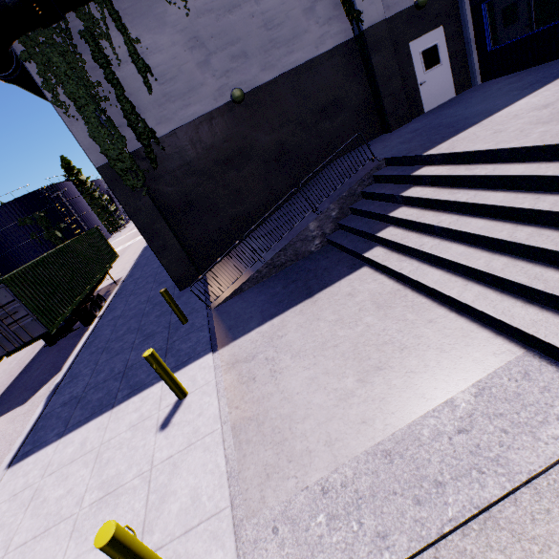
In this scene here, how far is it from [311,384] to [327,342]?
3.05 ft

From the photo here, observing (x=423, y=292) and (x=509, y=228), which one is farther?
(x=423, y=292)

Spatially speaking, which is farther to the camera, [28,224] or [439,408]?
[28,224]

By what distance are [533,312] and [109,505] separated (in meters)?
6.49

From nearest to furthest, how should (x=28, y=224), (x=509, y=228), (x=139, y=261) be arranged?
(x=509, y=228) → (x=139, y=261) → (x=28, y=224)

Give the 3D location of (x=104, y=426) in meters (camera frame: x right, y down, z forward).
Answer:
(-3.64, 3.06, 6.26)

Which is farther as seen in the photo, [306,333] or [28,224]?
[28,224]

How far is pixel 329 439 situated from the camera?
156 inches

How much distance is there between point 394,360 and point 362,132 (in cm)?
1033

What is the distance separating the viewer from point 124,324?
1120cm

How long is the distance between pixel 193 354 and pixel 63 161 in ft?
245

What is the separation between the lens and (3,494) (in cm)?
581

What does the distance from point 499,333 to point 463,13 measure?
13.1 m

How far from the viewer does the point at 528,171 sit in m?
4.99

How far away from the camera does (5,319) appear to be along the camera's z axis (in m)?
10.3

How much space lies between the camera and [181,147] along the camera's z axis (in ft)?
34.4

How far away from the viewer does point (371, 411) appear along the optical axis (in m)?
4.04

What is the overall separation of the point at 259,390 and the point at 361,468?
7.18 ft

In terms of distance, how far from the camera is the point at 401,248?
650cm

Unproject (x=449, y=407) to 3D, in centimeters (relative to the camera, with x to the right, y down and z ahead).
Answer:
(199, 150, 366)

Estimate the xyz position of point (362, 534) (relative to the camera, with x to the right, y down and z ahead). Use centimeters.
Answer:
(80, 247, 300)

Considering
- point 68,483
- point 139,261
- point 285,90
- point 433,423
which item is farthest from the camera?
point 139,261

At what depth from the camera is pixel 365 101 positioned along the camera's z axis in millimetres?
11698
